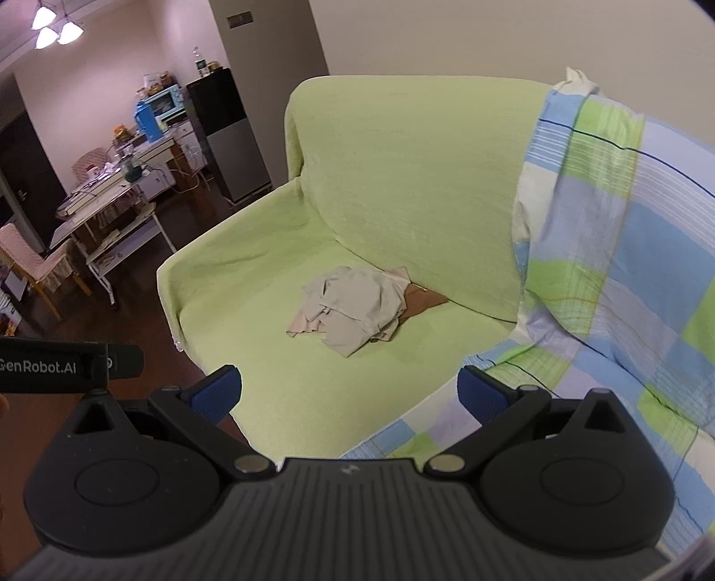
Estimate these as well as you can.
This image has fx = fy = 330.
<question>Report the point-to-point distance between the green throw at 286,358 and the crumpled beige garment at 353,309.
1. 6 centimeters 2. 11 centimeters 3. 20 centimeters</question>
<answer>3</answer>
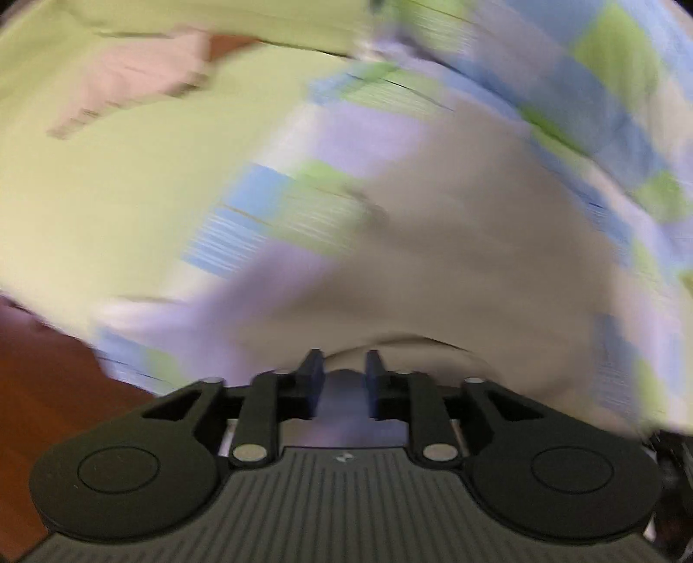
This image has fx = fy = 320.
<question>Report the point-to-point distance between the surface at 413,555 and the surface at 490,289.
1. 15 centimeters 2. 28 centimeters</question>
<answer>2</answer>
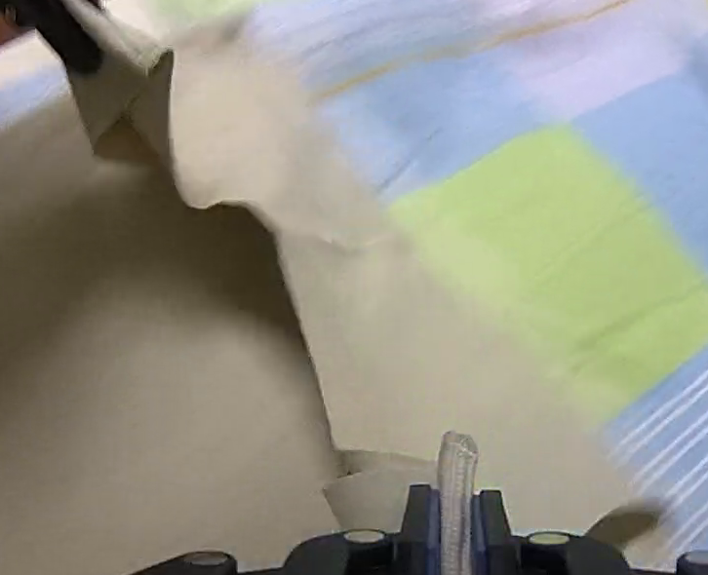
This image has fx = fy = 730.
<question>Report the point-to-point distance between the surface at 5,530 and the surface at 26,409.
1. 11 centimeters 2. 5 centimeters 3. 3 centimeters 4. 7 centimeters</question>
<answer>2</answer>
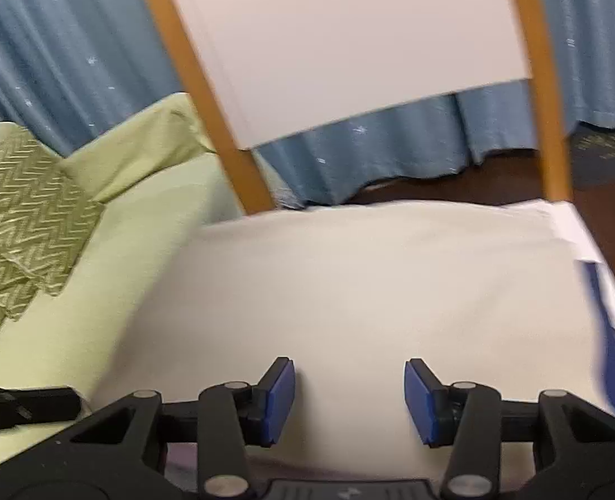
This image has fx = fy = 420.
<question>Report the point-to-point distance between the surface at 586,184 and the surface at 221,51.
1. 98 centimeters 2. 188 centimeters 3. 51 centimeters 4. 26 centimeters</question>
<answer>1</answer>
